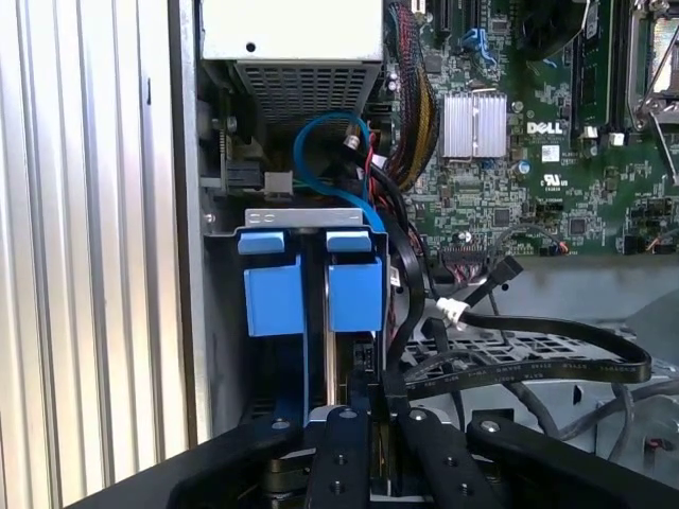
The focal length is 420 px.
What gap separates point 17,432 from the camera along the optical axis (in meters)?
0.311

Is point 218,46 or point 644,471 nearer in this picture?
point 218,46

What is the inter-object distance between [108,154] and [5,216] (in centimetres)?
8.6

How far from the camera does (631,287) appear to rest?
32.6cm

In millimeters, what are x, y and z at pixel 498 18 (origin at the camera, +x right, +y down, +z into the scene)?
(109, -166, 287)

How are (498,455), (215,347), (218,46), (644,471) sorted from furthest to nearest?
(644,471)
(215,347)
(218,46)
(498,455)

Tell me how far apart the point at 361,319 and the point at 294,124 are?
0.120 meters

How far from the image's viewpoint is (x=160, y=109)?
30.2 centimetres

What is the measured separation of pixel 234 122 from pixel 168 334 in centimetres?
20.1

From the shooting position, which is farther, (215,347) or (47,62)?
(47,62)

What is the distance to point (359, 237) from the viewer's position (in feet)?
0.508

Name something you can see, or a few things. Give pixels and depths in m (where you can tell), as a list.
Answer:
- light blue cable [300,155]
- grey metal bracket [309,220]: 0.157 m
- disk [355,298]: 0.161 m

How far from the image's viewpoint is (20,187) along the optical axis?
0.974 ft

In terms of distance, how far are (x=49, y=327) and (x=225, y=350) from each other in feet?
0.655

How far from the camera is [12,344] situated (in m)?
0.305

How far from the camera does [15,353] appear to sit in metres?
0.306

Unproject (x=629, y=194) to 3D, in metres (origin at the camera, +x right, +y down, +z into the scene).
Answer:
(0.214, -0.048, 0.306)

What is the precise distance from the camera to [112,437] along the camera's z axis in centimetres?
31.7
